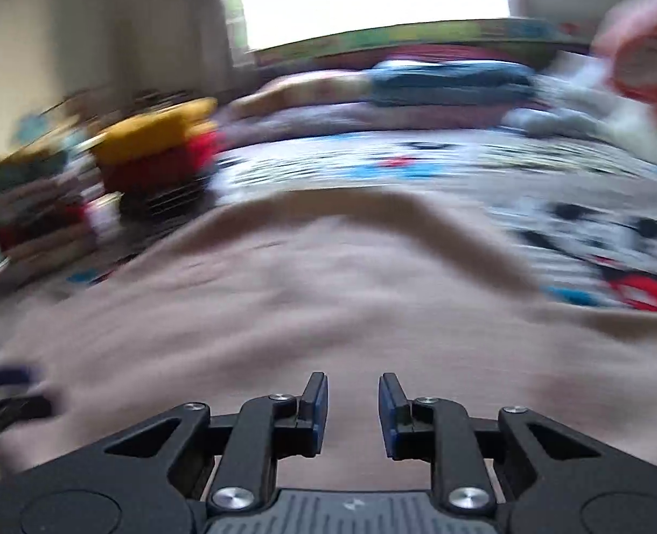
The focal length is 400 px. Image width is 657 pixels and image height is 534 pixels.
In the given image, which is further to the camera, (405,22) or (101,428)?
(405,22)

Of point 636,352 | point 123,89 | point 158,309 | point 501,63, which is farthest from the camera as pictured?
point 123,89

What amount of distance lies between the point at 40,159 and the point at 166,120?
0.26 meters

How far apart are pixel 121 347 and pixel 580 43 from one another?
5.896 ft

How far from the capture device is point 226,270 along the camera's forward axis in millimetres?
402

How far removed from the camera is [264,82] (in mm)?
1749

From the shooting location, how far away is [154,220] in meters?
0.63

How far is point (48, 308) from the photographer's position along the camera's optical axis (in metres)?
0.40

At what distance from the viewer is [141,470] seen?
0.06 meters

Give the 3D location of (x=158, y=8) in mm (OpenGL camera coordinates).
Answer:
(-956, 1435, -1732)

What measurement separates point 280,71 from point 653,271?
1773 millimetres

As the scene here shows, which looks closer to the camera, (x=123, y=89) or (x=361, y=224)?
(x=361, y=224)

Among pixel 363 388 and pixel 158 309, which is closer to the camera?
pixel 363 388

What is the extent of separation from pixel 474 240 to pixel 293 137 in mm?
1122

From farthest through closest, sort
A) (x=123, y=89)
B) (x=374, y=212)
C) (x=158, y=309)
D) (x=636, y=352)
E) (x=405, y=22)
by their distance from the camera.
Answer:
(x=123, y=89) > (x=405, y=22) > (x=374, y=212) > (x=158, y=309) > (x=636, y=352)

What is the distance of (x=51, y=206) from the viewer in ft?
1.88

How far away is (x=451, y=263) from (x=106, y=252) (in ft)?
1.71

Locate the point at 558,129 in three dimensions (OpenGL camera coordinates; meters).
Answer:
(0.572, 0.358, -0.849)

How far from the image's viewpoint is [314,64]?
1643 mm

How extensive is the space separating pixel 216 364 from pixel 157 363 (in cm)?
5.4

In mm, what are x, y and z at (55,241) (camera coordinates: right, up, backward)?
(-476, 51, -579)

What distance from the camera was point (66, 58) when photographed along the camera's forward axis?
1647mm

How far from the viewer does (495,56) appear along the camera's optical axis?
1.37 meters
